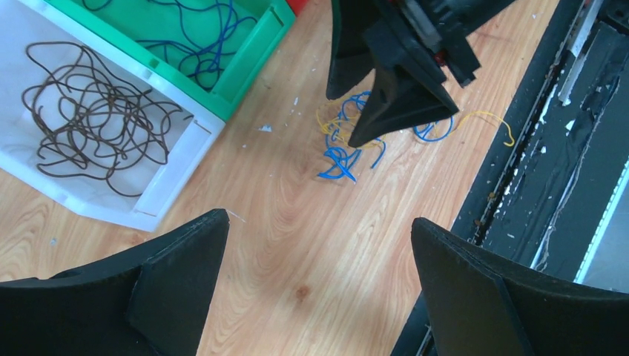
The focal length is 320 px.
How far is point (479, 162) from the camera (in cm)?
35.3
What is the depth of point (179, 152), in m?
0.28
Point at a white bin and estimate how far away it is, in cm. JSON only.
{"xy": [33, 22], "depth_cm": 25.3}
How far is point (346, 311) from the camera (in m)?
0.34
